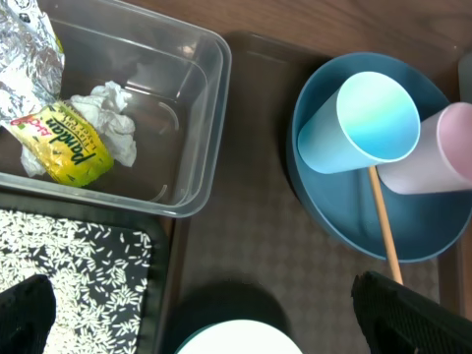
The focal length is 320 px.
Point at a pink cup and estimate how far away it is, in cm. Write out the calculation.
Pixel: (458, 160)
Edges: (439, 112), (446, 191)
Span in the image = √((446 − 439)² + (191 − 112)²) = 79 px
Real span ≈ 6.8 cm
Depth = focal length × real span / span in the image = 320 × 6.8 / 79 = 27.5 cm
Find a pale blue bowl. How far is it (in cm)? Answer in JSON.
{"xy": [430, 216], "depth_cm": 31.7}
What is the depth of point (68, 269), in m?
0.25
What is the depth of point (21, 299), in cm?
7.8
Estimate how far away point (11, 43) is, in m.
0.20
